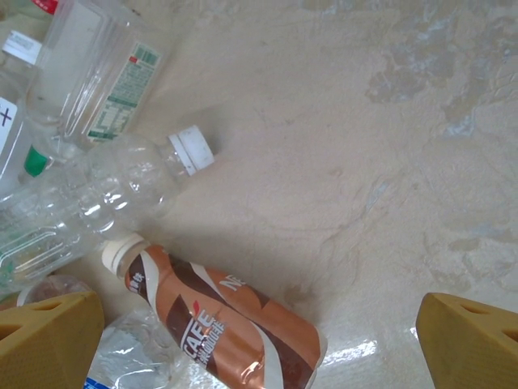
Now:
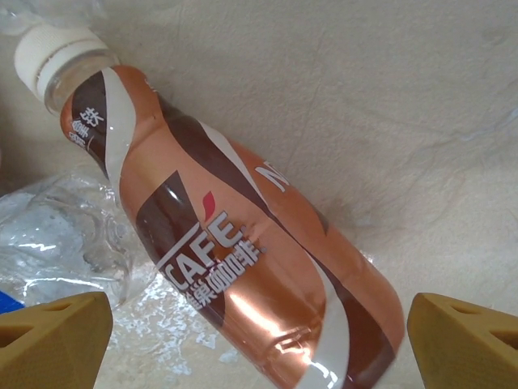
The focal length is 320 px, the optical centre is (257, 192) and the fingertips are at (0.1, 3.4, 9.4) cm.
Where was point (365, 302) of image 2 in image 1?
[287, 340]
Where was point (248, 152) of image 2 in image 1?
[218, 273]
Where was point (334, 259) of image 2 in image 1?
[266, 321]
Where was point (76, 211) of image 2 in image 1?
[138, 328]
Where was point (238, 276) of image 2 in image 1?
[216, 341]
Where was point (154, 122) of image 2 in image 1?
[167, 271]
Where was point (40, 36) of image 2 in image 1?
[111, 246]
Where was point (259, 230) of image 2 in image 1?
[222, 314]
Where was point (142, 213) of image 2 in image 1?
[168, 319]
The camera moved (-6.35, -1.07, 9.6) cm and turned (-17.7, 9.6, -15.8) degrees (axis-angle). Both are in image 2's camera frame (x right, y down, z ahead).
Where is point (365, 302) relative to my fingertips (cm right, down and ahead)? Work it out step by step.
In image 1: (287, 340)
Lens distortion: small
Corrected for the turn = (287, 340) rotated by (17.7, -9.6, 15.8) degrees = (208, 229)
Disparity in x = 208 - 365 = -157 px
Pixels from centre = 208 - 257 = -49 px
Depth = (focal length * move right - pixels from centre * move ahead) / disparity = (320 * (-6.35) - (-49) * 9.6) / (-157) = (-2032 - (-470.4)) / (-157) = -1561.6 / (-157) = 9.9 cm
Right of the camera = (x - centre x) * depth / focal length = (365 - 257) * 9.9 / 320 = 3.3 cm
Down from the camera = (y - centre y) * depth / focal length = (302 - 192) * 9.9 / 320 = 3.4 cm
Offset = (right, down, depth) - fingertips = (3.3, 3.4, 9.9) - (0.1, 3.4, 9.4) = (3.2, 0.0, 0.5) cm
Is that point where the fingertips would close? maybe
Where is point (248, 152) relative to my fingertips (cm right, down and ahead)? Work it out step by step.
In image 1: (218, 273)
Lens distortion: small
Corrected for the turn = (218, 273) rotated by (17.7, -9.6, 15.8) degrees = (156, 153)
Disparity in x = 156 - 248 = -92 px
Pixels from centre = 156 - 257 = -101 px
Depth = (focal length * move right - pixels from centre * move ahead) / disparity = (320 * (-6.35) - (-101) * 9.6) / (-92) = (-2032 - (-969.6)) / (-92) = -1062.4 / (-92) = 11.5 cm
Right of the camera = (x - centre x) * depth / focal length = (248 - 257) * 11.5 / 320 = -0.3 cm
Down from the camera = (y - centre y) * depth / focal length = (152 - 192) * 11.5 / 320 = -1.4 cm
Offset = (right, down, depth) - fingertips = (-0.3, -1.4, 11.5) - (0.1, 3.4, 9.4) = (-0.4, -4.8, 2.1) cm
Is that point where the fingertips would close? no
